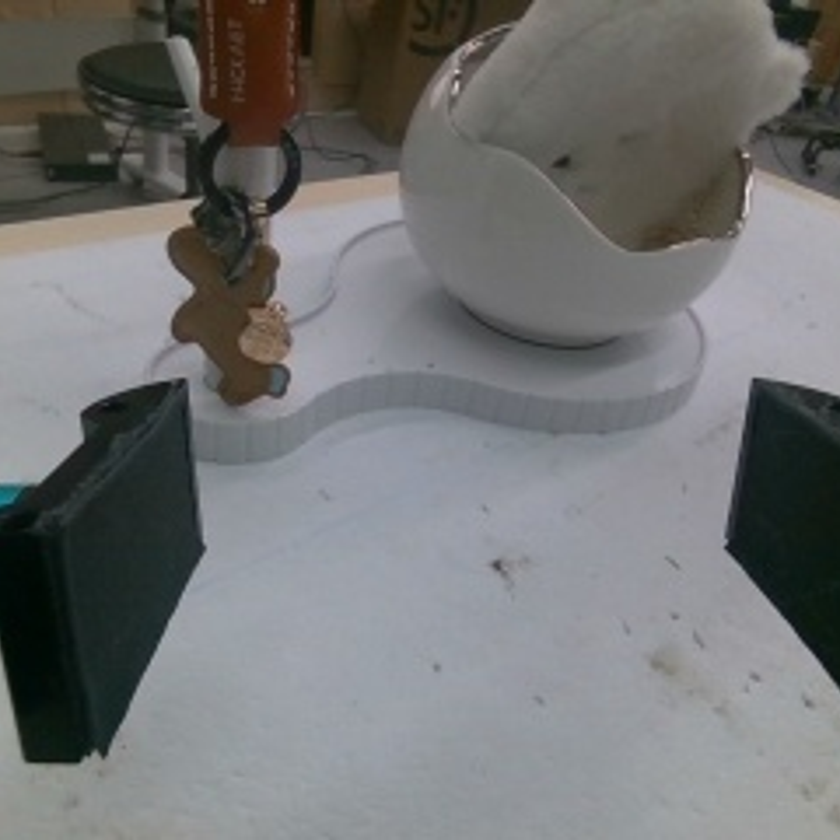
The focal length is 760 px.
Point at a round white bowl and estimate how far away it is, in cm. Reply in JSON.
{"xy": [516, 253], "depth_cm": 26.7}
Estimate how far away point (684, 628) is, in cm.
21.8
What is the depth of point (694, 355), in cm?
32.9
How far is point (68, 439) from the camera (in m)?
0.243
